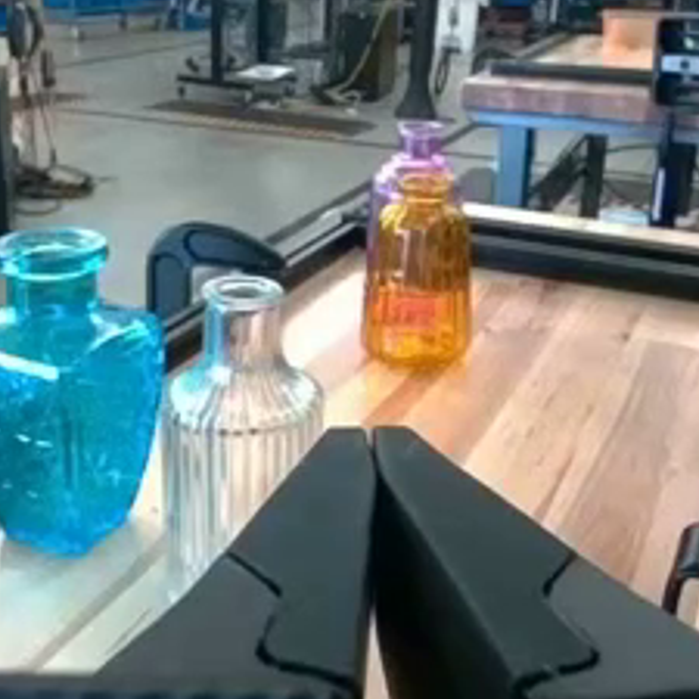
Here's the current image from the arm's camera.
Query: Treating the image as a 2D array with row 0 at the bottom, is the yellow vase seen at (420, 256) in a lower-numbered row than the teal blue vase seen at (54, 365)?
Result: No.
Query: Which way would a fan aimed from the yellow vase seen at (420, 256) at the teal blue vase seen at (54, 365) push the air, right or left as seen by the camera?
Result: Left.
Query: A curtain drawn sideways across the camera's view hides the teal blue vase seen at (54, 365) sooner than the yellow vase seen at (420, 256). Was it drawn from the right or left?
Result: Left.
